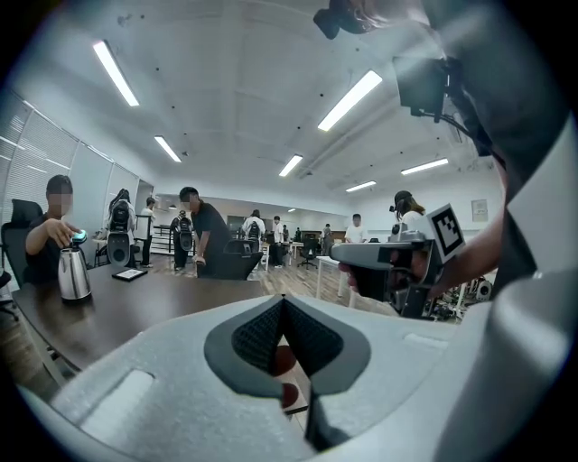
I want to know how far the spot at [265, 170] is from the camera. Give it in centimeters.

About 514.9 cm

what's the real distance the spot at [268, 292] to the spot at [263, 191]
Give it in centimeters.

About 389.7 cm

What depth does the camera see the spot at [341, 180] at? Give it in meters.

About 5.229 m

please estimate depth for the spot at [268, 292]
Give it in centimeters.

About 241.4 cm

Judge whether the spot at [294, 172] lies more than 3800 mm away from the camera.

Yes

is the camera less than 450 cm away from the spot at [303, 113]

Yes

